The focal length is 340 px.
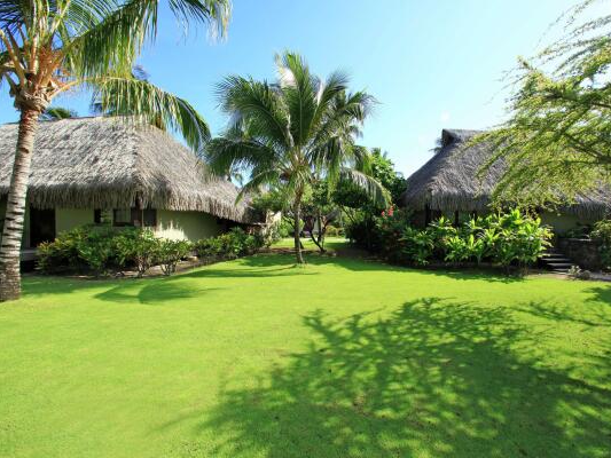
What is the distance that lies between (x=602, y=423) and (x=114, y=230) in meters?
10.2

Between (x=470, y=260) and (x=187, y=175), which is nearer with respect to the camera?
(x=470, y=260)

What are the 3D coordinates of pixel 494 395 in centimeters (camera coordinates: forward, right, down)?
(269, 154, 136)

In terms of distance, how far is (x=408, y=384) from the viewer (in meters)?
2.91

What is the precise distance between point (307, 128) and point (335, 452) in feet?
28.0

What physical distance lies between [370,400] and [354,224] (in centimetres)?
1405

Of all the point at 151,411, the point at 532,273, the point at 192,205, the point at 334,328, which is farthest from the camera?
the point at 192,205

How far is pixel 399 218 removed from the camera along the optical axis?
1167 cm

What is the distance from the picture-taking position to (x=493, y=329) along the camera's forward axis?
14.4 ft

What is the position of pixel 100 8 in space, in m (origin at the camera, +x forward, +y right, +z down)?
(6.02, -3.45, -3.73)

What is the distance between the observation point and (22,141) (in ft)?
19.1

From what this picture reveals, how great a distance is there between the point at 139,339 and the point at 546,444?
13.1 ft

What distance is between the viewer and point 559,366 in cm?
319

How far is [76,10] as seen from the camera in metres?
6.12

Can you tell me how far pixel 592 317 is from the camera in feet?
15.9

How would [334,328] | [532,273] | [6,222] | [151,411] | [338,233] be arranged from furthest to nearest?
[338,233]
[532,273]
[6,222]
[334,328]
[151,411]

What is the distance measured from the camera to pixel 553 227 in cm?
1184

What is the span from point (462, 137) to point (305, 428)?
1532 centimetres

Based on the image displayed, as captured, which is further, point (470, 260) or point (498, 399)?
point (470, 260)

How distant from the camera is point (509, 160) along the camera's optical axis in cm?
589

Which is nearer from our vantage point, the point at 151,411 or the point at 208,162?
the point at 151,411

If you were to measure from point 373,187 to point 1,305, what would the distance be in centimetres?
871

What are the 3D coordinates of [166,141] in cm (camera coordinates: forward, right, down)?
(1361, -532, -340)
